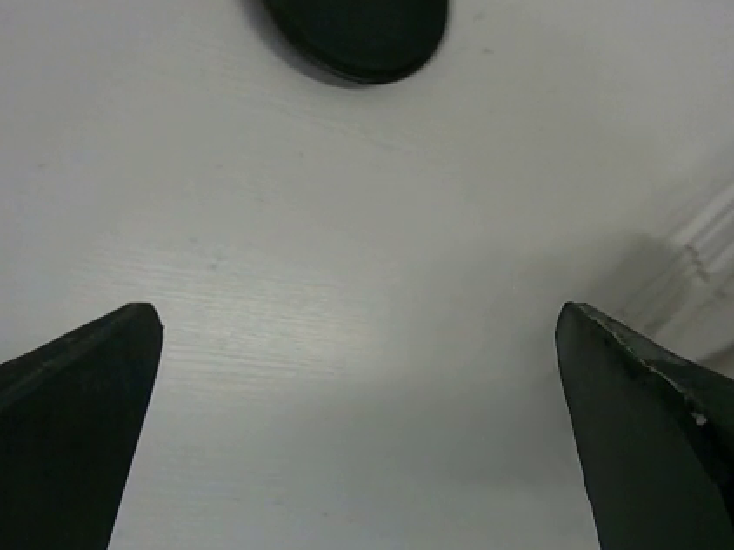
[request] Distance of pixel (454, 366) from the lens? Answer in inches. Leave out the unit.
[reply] 18.0
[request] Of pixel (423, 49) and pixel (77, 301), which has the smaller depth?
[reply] pixel (77, 301)
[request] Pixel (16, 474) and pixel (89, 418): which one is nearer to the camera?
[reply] pixel (16, 474)
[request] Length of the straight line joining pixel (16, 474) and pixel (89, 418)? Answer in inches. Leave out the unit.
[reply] 0.9
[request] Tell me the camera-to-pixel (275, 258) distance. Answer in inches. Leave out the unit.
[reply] 15.6
